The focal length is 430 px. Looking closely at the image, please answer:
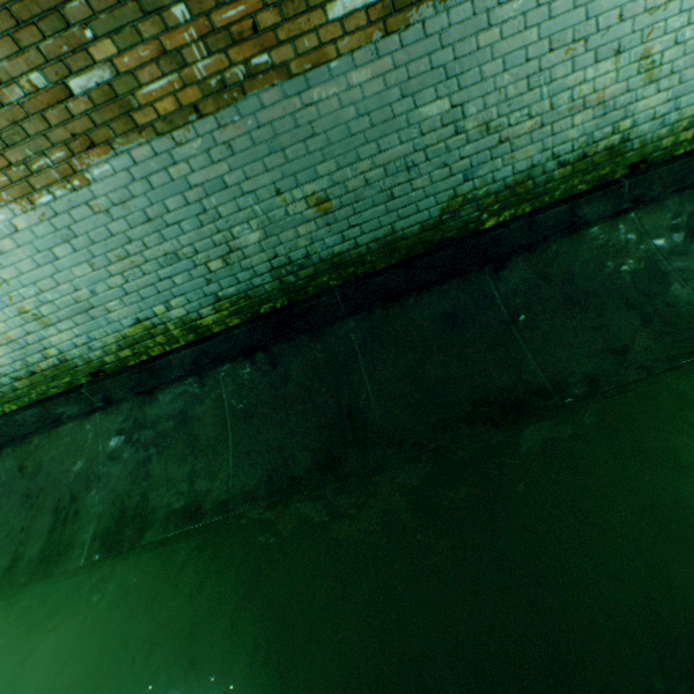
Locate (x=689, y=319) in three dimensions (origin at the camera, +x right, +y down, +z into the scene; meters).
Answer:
(2.42, -0.19, 3.00)

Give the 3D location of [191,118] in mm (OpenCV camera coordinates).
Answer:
(-999, -1472, 2805)

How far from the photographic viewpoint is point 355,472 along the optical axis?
3.11 metres

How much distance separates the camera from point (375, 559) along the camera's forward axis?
9.05 ft

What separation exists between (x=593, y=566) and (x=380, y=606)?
1.21 meters

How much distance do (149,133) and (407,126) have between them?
172 cm

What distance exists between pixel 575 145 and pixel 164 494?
4255 mm

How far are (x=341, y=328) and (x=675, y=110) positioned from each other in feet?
10.0

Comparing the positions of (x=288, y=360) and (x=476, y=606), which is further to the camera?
(x=288, y=360)

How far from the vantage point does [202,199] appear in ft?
10.4

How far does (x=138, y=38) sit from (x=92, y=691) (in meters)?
3.99

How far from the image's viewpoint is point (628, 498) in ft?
8.16

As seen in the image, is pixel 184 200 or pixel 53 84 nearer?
pixel 53 84

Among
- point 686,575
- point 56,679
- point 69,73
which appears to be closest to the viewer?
point 686,575

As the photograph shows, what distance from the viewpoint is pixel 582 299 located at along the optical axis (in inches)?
132

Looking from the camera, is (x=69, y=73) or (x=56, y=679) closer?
(x=69, y=73)

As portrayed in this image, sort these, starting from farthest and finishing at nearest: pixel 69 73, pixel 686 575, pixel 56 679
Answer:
1. pixel 56 679
2. pixel 69 73
3. pixel 686 575

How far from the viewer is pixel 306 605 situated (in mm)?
2714

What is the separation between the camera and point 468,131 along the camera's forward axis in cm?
310

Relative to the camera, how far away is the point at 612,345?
307cm

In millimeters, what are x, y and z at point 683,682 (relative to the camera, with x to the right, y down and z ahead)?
(1508, 1500, 1906)

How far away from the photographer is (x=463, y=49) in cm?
275

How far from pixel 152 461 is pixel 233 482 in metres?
0.89
